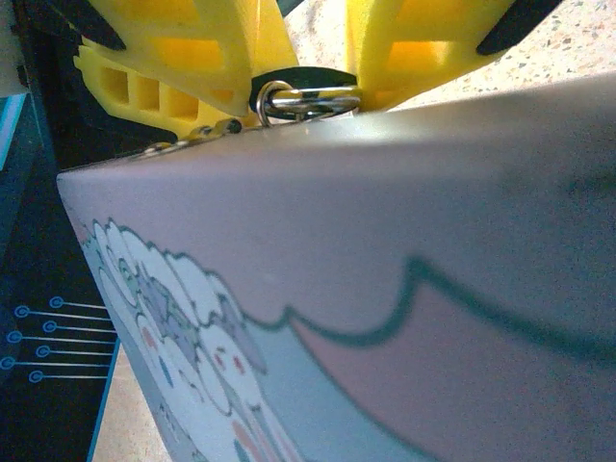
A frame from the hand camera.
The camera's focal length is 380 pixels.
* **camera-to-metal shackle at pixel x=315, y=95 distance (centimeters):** 7.9
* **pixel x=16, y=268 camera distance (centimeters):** 54.4
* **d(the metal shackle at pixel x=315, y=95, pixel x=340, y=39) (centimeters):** 22.6
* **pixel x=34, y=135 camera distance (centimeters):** 55.8
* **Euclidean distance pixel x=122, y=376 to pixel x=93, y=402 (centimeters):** 15.0
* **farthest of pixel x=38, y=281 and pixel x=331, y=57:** pixel x=38, y=281
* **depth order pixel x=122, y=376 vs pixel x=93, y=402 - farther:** pixel x=93, y=402
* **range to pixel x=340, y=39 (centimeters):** 27.3
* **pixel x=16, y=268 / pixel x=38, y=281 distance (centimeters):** 3.4
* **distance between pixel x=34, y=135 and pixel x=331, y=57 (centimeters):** 51.3
